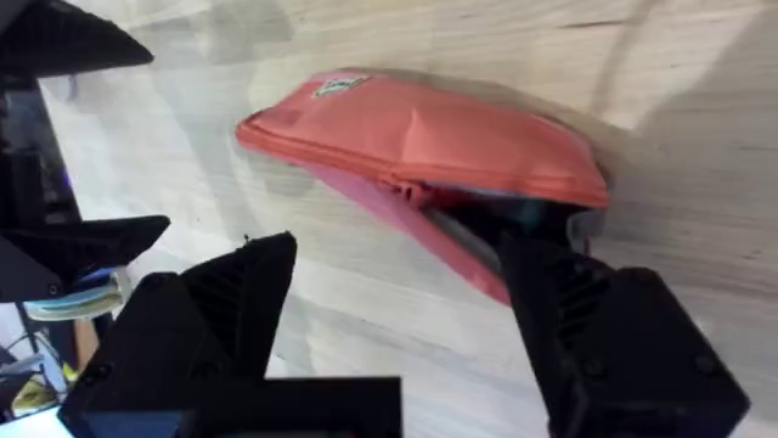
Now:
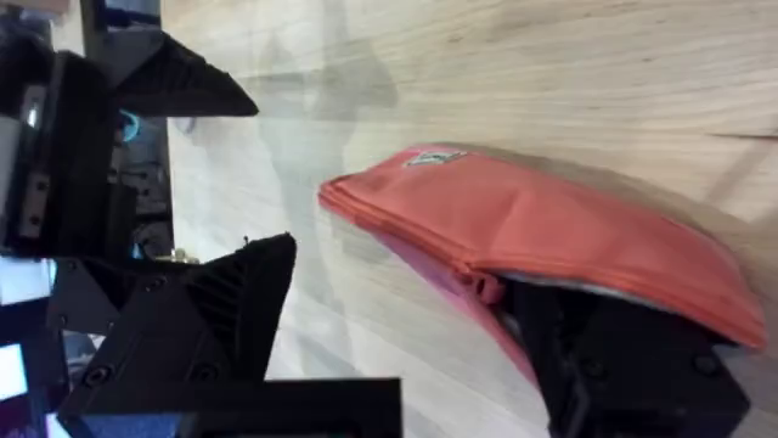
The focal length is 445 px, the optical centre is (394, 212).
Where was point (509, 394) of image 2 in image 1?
[435, 282]
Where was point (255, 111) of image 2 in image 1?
[151, 58]
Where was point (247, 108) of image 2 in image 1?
[142, 57]
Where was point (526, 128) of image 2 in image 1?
[414, 43]
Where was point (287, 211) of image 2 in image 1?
[202, 163]
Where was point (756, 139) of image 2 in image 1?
[591, 26]
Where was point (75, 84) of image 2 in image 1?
out of view
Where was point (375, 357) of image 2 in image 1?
[314, 282]
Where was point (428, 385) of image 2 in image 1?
[366, 293]
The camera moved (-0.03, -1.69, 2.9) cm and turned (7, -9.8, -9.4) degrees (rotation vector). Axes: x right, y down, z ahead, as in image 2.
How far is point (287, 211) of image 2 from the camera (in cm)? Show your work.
In image 1: (202, 163)
Lens distortion: small
Corrected for the turn = (202, 163) rotated by (-7, 9.8, 9.4) degrees = (293, 196)
Disparity in y = 196 − 211 = -15 px
Pixels from centre = 196 − 212 = -16 px
Depth = (focal length × move down − pixels from centre × move ahead) / disparity = (445 × (-1.69) − (-16) × 2.9) / (-15) = (-752.05 − (-46.4)) / (-15) = -705.65 / (-15) = 47.0 cm
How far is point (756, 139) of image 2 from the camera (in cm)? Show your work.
In image 1: (591, 26)
Lens distortion: small
Corrected for the turn = (591, 26) rotated by (-7, 9.8, 9.4) degrees = (706, 114)
Disparity in x = 706 − 756 = -50 px
Pixels from centre = 706 − 394 = 312 px
Depth = (focal length × move right − pixels from centre × move ahead) / disparity = (445 × (-0.03) − 312 × 2.9) / (-50) = (-13.35 − 904.8) / (-50) = -918.15 / (-50) = 18.4 cm
